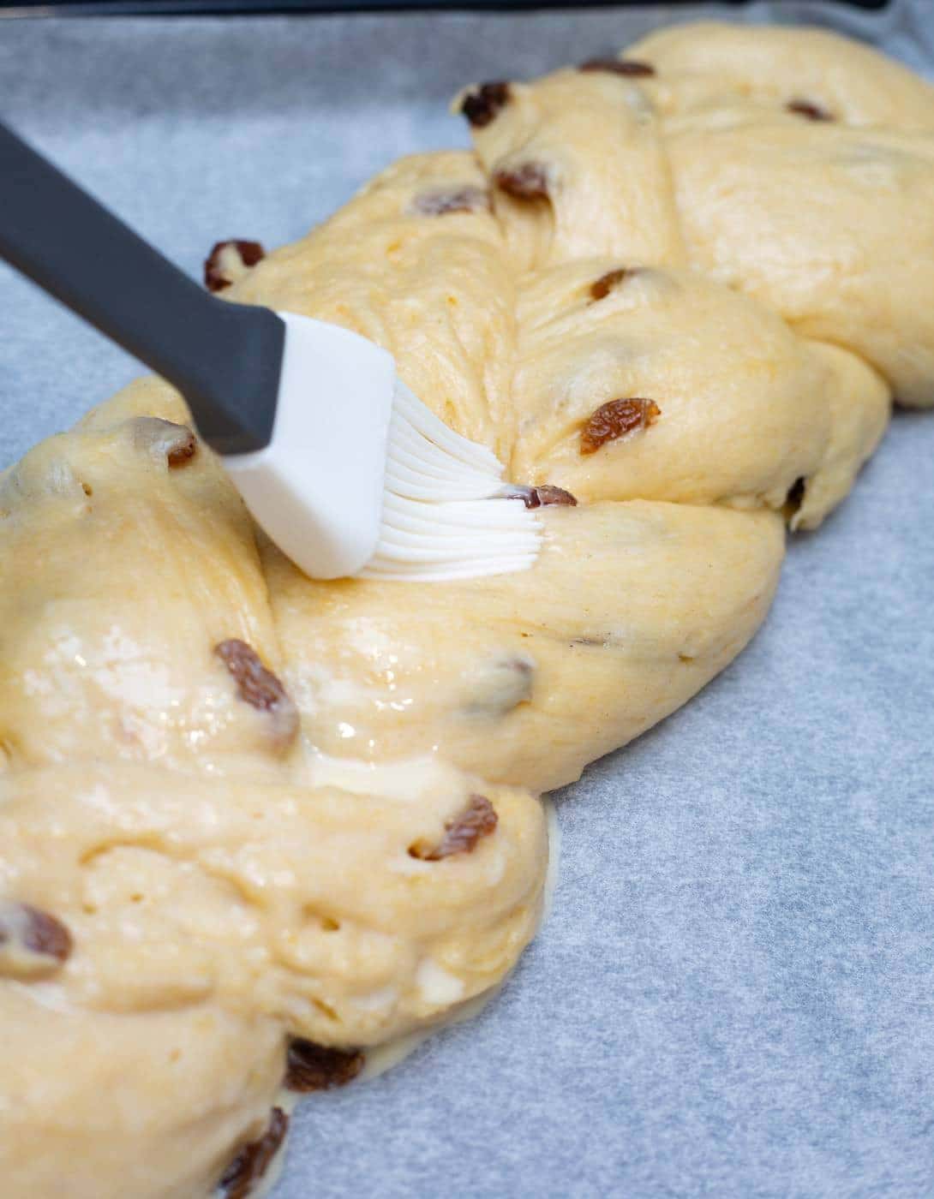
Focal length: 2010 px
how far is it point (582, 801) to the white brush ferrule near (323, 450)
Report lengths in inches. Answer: 3.2
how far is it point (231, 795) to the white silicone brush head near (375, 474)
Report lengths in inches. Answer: 1.9
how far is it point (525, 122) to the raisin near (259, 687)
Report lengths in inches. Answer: 5.4
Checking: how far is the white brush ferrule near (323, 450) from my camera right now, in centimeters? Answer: 26.2
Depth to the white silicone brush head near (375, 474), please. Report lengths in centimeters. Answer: 27.1
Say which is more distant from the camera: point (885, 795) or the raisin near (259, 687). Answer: point (885, 795)
